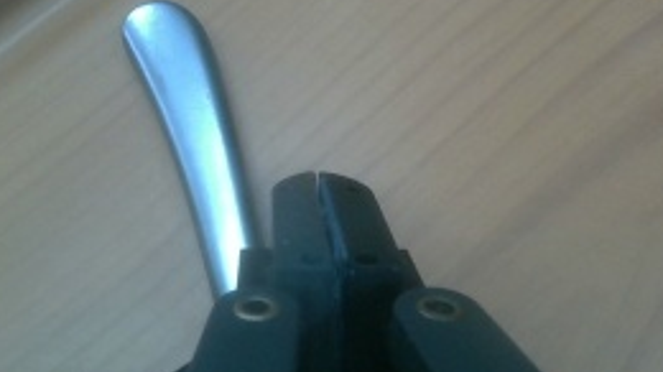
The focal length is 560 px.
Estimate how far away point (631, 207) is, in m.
0.117
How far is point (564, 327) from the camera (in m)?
0.108
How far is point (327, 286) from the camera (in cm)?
7.6
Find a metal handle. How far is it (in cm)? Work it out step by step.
Pixel: (167, 42)
Edge pixels: (175, 152), (233, 131)
Apparent size = sqrt((233 - 175)^2 + (152 - 131)^2) = 62 px
Real size ≈ 1.3 cm
Depth = focal length * real size / apparent size = 560 * 1.3 / 62 = 11.7 cm
